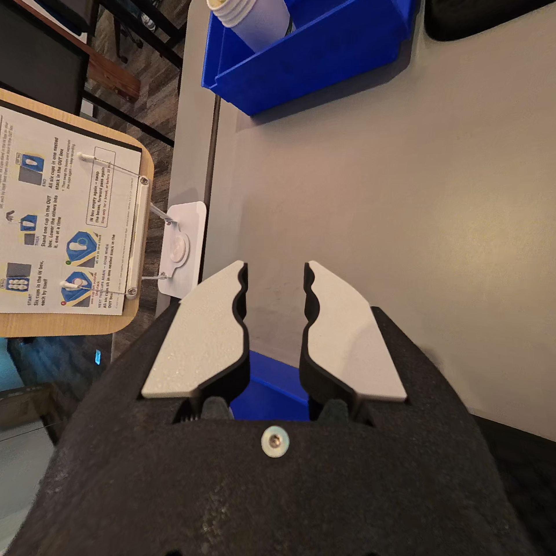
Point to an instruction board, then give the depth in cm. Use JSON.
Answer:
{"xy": [69, 228], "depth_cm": 36.0}

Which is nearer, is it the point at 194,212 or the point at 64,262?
the point at 64,262

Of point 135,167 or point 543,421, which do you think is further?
point 135,167

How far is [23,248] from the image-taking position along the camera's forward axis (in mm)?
335

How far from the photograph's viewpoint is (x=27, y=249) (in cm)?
33.6

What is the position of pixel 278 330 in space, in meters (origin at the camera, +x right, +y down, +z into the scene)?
(0.001, 0.087, 0.385)

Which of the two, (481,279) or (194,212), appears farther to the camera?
(194,212)

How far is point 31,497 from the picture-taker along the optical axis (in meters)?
2.542

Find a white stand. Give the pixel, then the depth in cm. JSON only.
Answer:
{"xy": [183, 246], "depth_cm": 54.0}

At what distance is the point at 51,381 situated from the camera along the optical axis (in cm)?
388.7

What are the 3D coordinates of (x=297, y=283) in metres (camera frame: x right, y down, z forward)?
(0.031, 0.008, 0.370)

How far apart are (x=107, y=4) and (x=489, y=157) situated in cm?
103.8

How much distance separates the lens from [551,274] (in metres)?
0.214

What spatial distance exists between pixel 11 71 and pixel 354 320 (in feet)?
3.902

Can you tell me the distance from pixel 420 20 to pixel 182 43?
2.619 metres

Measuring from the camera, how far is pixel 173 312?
0.291ft

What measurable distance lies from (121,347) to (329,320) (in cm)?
289.6

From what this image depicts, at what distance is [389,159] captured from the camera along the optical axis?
30.2 cm

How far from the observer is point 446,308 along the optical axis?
0.844 feet

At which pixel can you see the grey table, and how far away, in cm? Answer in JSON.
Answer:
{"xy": [391, 210], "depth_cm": 29.7}
